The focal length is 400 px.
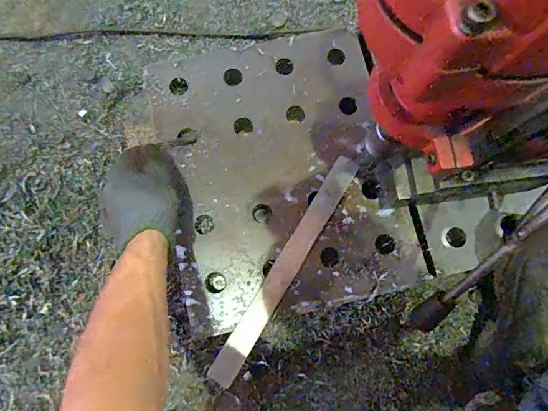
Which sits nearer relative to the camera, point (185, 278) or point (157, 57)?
point (185, 278)

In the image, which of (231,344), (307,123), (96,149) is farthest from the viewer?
(96,149)

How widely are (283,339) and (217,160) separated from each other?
27.1 centimetres

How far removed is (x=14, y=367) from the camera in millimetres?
555

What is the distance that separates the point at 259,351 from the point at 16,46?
0.62 m

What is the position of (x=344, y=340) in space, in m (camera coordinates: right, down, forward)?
(0.102, 0.196, 0.578)

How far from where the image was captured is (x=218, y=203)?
1.720 ft

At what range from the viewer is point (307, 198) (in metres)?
0.52

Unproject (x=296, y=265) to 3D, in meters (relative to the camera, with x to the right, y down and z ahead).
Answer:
(0.028, 0.076, 0.506)

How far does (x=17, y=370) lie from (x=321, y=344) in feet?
1.40

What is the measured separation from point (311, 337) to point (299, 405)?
97mm

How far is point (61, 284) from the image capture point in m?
0.56

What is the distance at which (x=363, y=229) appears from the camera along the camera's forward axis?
517 millimetres

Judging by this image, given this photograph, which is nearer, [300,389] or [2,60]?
[300,389]

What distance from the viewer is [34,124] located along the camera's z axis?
0.62m

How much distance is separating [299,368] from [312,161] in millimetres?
298

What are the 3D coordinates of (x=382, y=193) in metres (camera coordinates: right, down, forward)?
(0.141, -0.016, 0.520)

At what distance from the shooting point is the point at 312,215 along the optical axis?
20.39 inches

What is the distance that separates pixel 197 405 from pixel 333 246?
0.30 metres

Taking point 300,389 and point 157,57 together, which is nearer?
point 300,389

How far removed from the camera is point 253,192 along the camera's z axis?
0.53 m

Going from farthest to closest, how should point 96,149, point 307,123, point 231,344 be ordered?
1. point 96,149
2. point 307,123
3. point 231,344

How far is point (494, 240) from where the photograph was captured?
0.52 m
